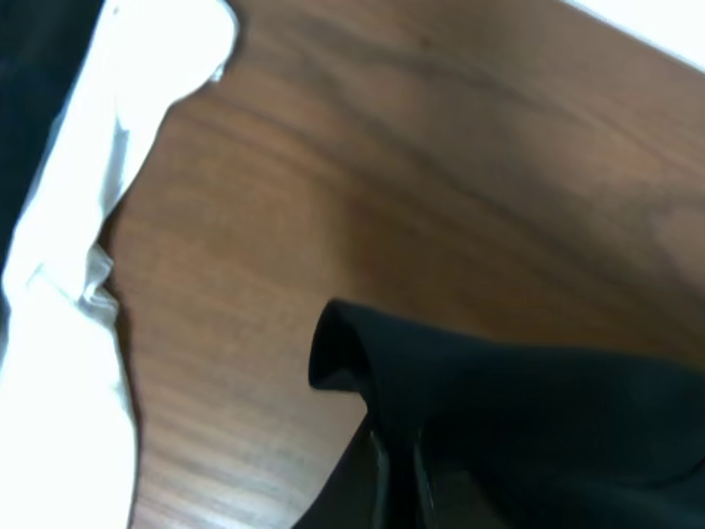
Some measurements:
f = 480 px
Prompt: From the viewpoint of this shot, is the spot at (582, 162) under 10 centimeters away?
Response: no

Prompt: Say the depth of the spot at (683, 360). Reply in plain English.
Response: Somewhere near 23.4 centimeters.

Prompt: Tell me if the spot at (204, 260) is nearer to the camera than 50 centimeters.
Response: yes

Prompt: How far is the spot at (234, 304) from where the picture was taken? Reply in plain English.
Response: I'd say 23.0 centimeters.

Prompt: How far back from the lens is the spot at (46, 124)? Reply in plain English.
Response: Depth: 21.8 centimeters.

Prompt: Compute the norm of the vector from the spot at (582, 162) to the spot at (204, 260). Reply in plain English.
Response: Straight line: 20.2 centimeters.

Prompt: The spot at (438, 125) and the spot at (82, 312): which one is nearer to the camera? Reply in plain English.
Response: That's the spot at (82, 312).

